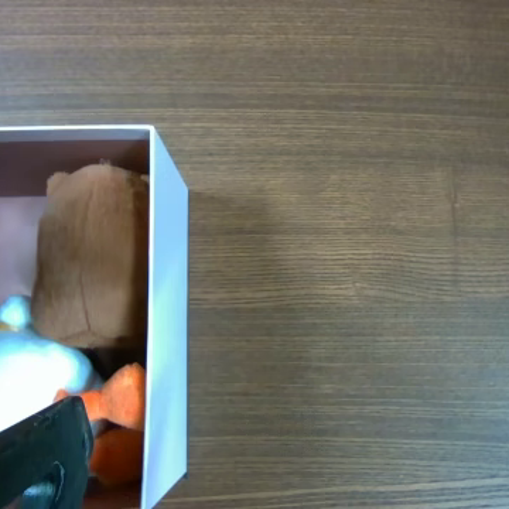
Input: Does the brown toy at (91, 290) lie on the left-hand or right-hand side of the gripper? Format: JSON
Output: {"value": "left"}
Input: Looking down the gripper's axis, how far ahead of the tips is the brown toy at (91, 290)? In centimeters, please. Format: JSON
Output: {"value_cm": 13.6}
